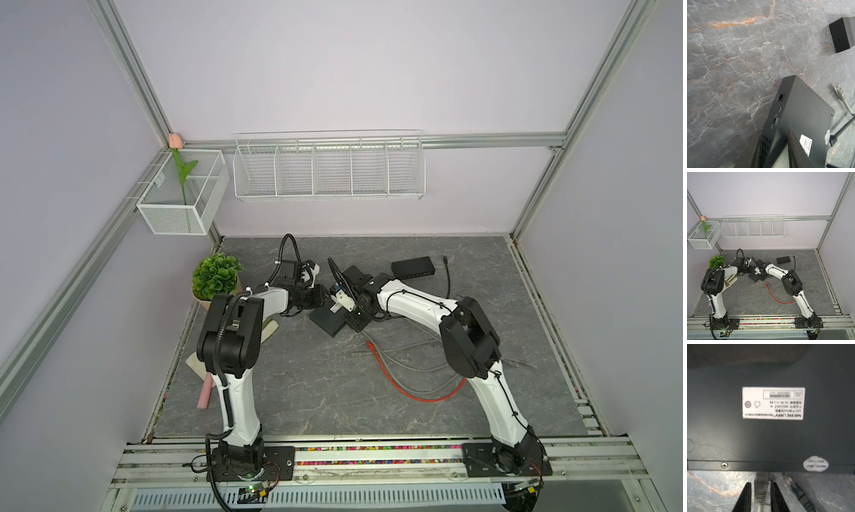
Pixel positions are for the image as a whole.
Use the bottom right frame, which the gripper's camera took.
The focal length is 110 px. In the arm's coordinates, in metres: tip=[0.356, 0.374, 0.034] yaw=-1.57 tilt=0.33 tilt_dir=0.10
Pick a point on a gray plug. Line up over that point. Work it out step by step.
Gray plug: pixel (761, 492)
Spot straight below the gripper: (759, 487)
Gap right in the picture ≈ 0.002 m
Gap up in the picture ≈ -0.005 m
Picture right, in the arm's axes = (cos(yaw), sin(yaw)) = (cos(-1.57), sin(-1.57)) = (0.001, -1.000)
Picture up, in the arm's axes = (-sin(yaw), cos(yaw)) = (1.000, 0.001)
Move = gap right · picture right + gap up · picture up = 0.002 · (0.001, -1.000) + (-0.005) · (1.000, 0.001) = (-0.005, -0.002) m
Goal = tip + move = (0.356, 0.374) + (-0.005, -0.002) = (0.351, 0.372) m
Distance to move = √((-0.005)² + (-0.002)²) = 0.005 m
Lined up before moving (within 0.02 m)? 0.005 < 0.02, so yes
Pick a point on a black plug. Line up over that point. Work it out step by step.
Black plug: pixel (796, 488)
Spot straight below the gripper: (759, 487)
Gap right in the picture ≈ 0.039 m
Gap up in the picture ≈ -0.013 m
Picture right, in the arm's axes = (cos(yaw), sin(yaw)) = (cos(-1.57), sin(-1.57)) = (0.001, -1.000)
Picture up, in the arm's axes = (-sin(yaw), cos(yaw)) = (1.000, 0.001)
Move = gap right · picture right + gap up · picture up = 0.039 · (0.001, -1.000) + (-0.013) · (1.000, 0.001) = (-0.013, -0.039) m
Goal = tip + move = (0.356, 0.374) + (-0.013, -0.039) = (0.343, 0.335) m
Distance to move = √((-0.013)² + (-0.039)²) = 0.041 m
Lined up before moving (within 0.02 m)? 0.041 ≥ 0.02, so no
